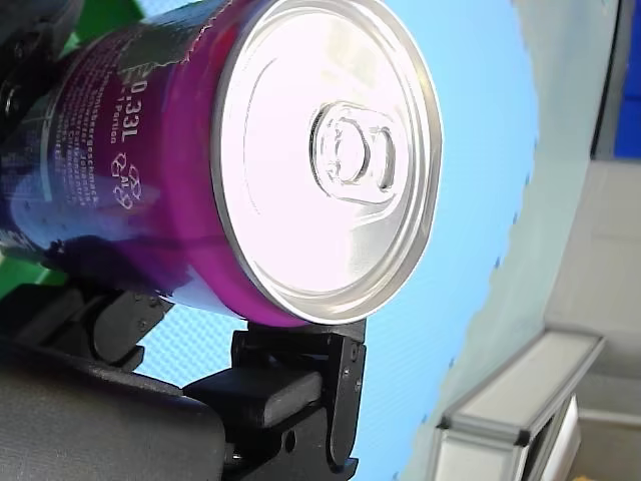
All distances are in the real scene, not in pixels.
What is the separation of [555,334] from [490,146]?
93.3cm

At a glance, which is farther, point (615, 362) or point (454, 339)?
point (615, 362)

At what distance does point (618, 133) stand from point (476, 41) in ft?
3.475

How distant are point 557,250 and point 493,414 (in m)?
0.408

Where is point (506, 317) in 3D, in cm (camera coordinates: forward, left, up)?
(116.7, -37.3, -18.3)

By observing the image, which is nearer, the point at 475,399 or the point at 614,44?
the point at 475,399

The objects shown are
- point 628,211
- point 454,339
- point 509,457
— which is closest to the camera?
point 454,339

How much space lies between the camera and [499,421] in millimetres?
1038

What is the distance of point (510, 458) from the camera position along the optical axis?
997 millimetres

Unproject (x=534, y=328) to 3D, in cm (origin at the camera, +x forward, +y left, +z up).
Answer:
(128.6, -47.1, -22.6)

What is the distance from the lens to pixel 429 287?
0.442 metres

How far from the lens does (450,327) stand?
0.472 metres

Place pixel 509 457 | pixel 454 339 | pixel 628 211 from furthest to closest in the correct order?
1. pixel 628 211
2. pixel 509 457
3. pixel 454 339

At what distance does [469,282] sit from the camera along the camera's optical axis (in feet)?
1.589

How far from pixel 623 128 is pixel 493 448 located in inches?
30.90

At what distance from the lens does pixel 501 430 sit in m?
1.019

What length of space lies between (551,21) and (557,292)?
0.539m

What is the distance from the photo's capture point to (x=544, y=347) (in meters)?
1.259

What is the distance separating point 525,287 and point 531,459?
316mm

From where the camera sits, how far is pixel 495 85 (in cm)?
52.7

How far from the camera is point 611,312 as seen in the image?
1262 millimetres

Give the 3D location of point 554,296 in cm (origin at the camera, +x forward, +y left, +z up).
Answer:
(134.5, -53.5, -17.3)

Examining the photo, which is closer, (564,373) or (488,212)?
(488,212)
